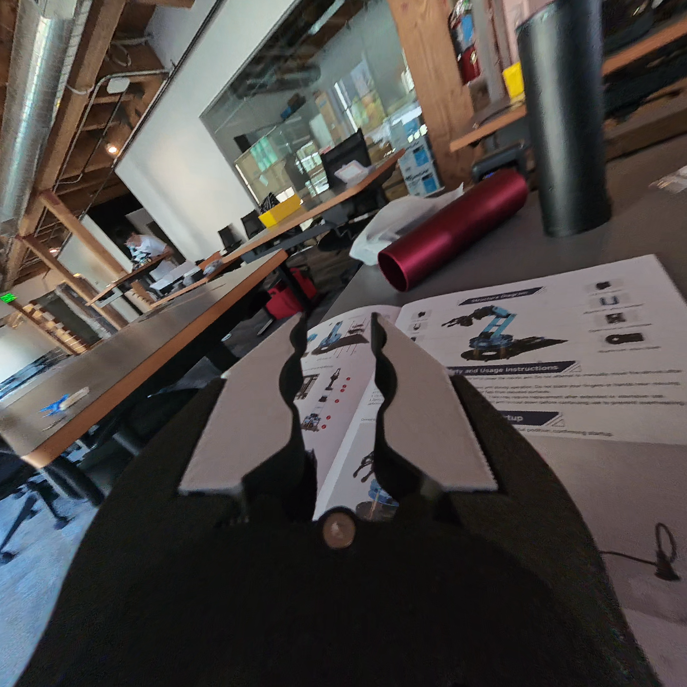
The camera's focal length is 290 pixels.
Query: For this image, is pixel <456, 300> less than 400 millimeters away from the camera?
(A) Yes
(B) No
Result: A
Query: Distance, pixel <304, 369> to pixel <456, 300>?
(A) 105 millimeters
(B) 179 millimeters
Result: B
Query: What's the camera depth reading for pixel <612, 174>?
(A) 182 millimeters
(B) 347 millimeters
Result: B
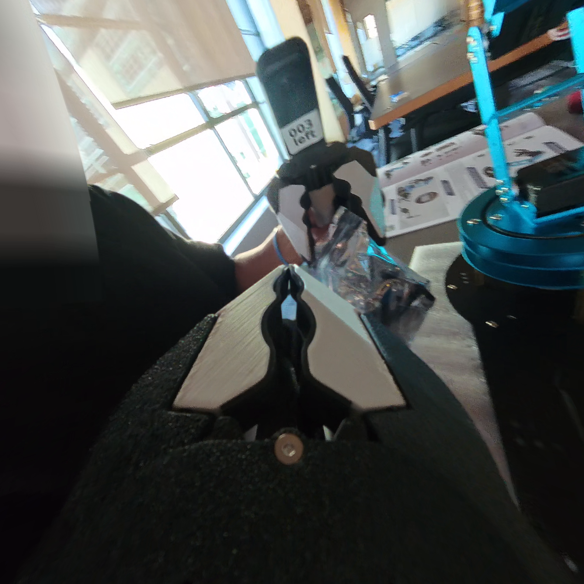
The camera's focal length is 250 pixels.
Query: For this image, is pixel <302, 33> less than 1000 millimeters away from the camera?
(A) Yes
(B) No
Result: B
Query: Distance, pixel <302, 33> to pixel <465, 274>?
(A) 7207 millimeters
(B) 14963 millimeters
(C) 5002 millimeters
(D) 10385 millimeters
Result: C
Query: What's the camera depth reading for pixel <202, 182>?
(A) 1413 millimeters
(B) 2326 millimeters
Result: B
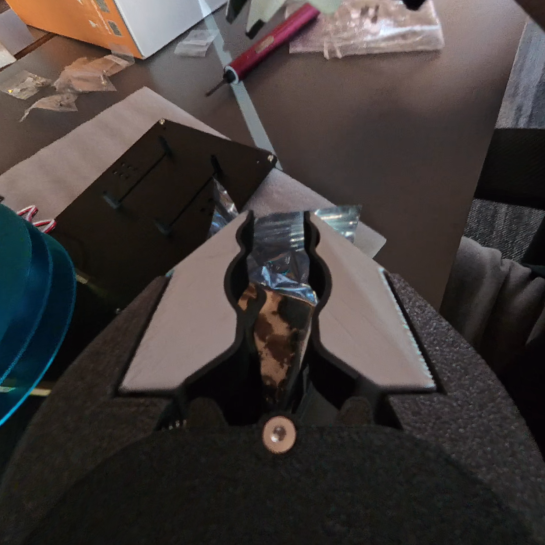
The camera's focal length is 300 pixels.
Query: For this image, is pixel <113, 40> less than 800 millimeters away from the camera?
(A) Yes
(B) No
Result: A
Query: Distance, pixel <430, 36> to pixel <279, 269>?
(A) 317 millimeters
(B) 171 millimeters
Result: A
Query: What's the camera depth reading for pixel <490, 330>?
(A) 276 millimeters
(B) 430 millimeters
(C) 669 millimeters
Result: A
